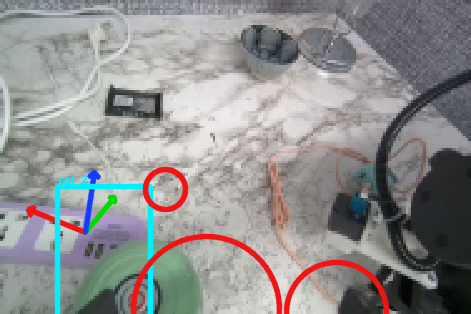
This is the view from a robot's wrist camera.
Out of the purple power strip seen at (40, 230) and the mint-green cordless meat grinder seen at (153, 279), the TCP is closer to the mint-green cordless meat grinder.
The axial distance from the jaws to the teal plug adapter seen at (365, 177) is 25 cm.
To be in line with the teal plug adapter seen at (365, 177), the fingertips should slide 22 cm to the right.
